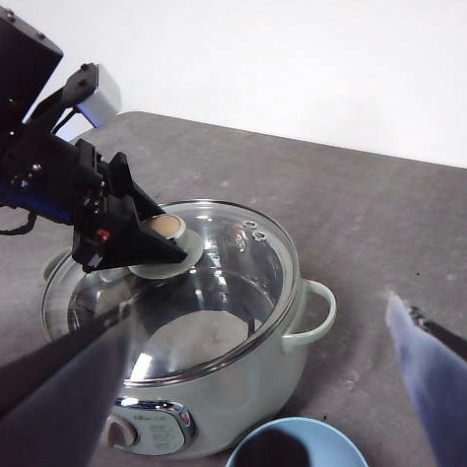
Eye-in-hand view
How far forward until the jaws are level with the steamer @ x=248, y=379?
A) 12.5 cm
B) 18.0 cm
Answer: B
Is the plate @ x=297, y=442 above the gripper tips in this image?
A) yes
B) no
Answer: B
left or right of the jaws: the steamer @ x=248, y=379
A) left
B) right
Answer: A
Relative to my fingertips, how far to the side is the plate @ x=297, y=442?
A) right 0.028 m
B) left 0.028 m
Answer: A
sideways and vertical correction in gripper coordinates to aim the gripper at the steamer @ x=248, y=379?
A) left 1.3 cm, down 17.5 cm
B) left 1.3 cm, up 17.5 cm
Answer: A
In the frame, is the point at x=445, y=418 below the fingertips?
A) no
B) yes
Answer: B
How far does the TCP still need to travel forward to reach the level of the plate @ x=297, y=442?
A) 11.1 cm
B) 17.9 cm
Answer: B
